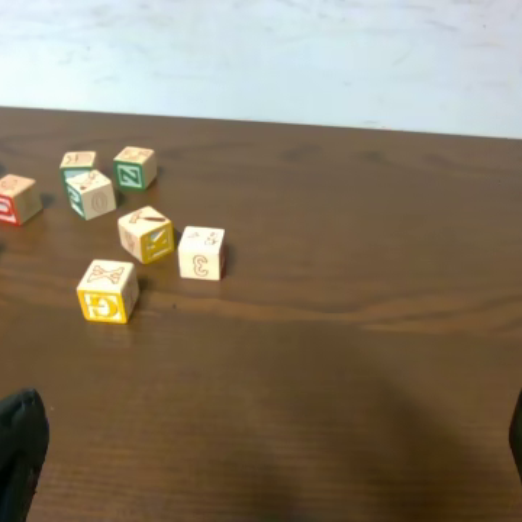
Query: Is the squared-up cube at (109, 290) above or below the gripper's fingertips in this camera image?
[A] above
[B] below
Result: [A] above
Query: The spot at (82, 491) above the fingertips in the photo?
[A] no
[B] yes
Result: [A] no
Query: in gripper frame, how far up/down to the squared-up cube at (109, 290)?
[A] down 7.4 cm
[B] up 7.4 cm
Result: [A] down 7.4 cm
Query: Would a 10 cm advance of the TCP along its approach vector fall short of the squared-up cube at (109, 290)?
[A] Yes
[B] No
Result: [A] Yes
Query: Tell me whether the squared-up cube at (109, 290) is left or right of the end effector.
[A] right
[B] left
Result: [B] left
